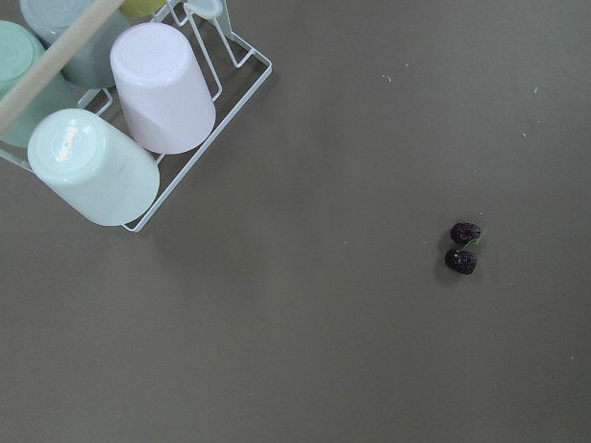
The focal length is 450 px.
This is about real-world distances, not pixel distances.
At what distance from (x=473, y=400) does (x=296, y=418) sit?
177 mm

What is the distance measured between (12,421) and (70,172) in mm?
284

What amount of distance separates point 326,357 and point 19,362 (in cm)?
29.8

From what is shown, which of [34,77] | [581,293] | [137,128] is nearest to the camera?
[34,77]

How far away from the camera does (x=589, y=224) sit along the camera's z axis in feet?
1.552

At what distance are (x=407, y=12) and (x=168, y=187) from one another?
1.071 feet

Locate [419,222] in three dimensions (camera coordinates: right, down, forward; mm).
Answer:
(130, 1, 467)

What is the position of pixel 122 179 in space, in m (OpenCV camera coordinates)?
(-0.127, -0.031, 0.330)

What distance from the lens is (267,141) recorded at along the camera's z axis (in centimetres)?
47.3

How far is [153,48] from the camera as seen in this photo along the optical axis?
315 millimetres

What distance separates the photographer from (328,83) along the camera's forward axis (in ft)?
1.591

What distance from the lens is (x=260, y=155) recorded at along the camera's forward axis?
471 mm

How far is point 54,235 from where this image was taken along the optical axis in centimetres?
45.1

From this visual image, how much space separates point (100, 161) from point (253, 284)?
20.2 centimetres

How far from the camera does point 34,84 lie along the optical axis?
11.86 inches

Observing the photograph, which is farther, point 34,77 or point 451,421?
point 451,421

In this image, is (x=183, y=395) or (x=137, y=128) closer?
(x=137, y=128)

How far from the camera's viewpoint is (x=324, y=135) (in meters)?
0.477

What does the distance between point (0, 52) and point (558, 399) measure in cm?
57.4

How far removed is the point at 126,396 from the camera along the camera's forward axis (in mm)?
432

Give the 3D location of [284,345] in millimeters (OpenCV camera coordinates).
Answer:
(-11, 123, 444)

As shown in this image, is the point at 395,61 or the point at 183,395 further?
the point at 395,61

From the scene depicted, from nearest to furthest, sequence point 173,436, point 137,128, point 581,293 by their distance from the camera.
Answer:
point 137,128, point 173,436, point 581,293
